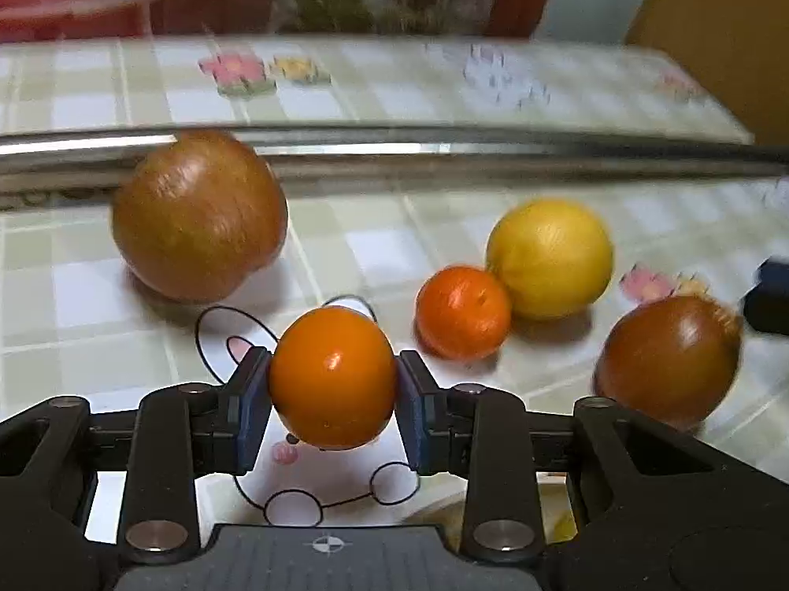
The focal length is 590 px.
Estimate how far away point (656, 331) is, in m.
0.209
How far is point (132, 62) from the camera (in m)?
0.346
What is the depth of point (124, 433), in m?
0.094
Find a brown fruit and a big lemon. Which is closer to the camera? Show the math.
Brown fruit: pixel (202, 212), depth ≈ 19.8 cm
Big lemon: pixel (547, 250), depth ≈ 23.2 cm
Depths: 19.8 < 23.2
Answer: brown fruit
